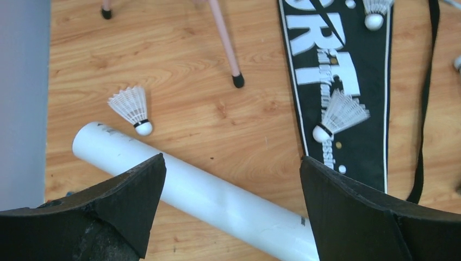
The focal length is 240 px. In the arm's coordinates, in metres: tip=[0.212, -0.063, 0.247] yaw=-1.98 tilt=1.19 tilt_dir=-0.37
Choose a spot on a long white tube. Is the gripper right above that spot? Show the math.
Long white tube: pixel (268, 227)
Where the gripper would land: (244, 187)
Gap right in the image: about 0.033 m
Gap up in the image: about -0.056 m
Image right, in the arm's axes = (cos(yaw), sin(yaw)) = (cos(-1.98), sin(-1.98)) = (-0.398, -0.917)
Image up, in the arm's axes = (-sin(yaw), cos(yaw)) = (0.917, -0.398)
Move = gap right * image right + gap up * image up = 0.033 * (-0.398, -0.917) + (-0.056) * (0.917, -0.398) = (-0.064, -0.008) m
Target = tip + move = (0.212, -0.063) + (-0.064, -0.008) = (0.148, -0.071) m
Length of the move = sqrt((-0.064)^2 + (-0.008)^2) = 0.064 m
Lined up (within 0.02 m)? 0.064 >= 0.02, so no
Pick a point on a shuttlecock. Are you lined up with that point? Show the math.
Shuttlecock: pixel (127, 103)
Where the gripper would land: (244, 187)
Gap right in the image: about -0.190 m
Gap up in the image: about 0.128 m
Image right, in the arm's axes = (cos(yaw), sin(yaw)) = (cos(-1.98), sin(-1.98)) = (-0.398, -0.917)
Image up, in the arm's axes = (-sin(yaw), cos(yaw)) = (0.917, -0.398)
Move = gap right * image right + gap up * image up = -0.190 * (-0.398, -0.917) + 0.128 * (0.917, -0.398) = (0.193, 0.123) m
Target = tip + move = (0.212, -0.063) + (0.193, 0.123) = (0.405, 0.060) m
Length of the move = sqrt(0.193^2 + 0.123^2) = 0.229 m
Lined up (within 0.02 m)? 0.229 >= 0.02, so no
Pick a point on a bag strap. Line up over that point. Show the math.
Bag strap: pixel (413, 194)
Where the gripper would land: (244, 187)
Gap right in the image: about 0.260 m
Gap up in the image: about -0.011 m
Image right, in the arm's axes = (cos(yaw), sin(yaw)) = (cos(-1.98), sin(-1.98)) = (-0.398, -0.917)
Image up, in the arm's axes = (-sin(yaw), cos(yaw)) = (0.917, -0.398)
Move = gap right * image right + gap up * image up = 0.260 * (-0.398, -0.917) + (-0.011) * (0.917, -0.398) = (-0.114, -0.234) m
Target = tip + move = (0.212, -0.063) + (-0.114, -0.234) = (0.098, -0.297) m
Length of the move = sqrt((-0.114)^2 + (-0.234)^2) = 0.260 m
Lined up before the move (within 0.02 m)? 0.260 >= 0.02, so no
